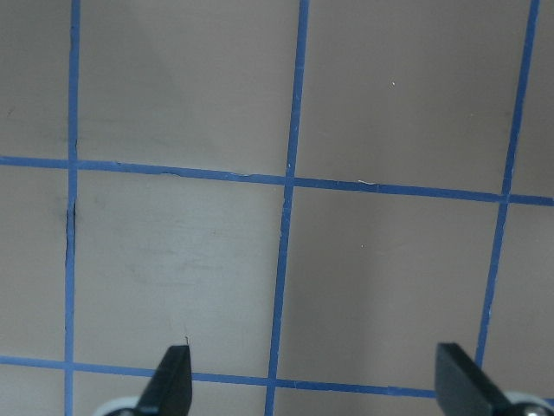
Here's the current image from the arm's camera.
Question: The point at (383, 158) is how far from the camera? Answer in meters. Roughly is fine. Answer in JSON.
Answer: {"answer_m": 0.44}

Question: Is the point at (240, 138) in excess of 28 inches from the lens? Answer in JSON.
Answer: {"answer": false}

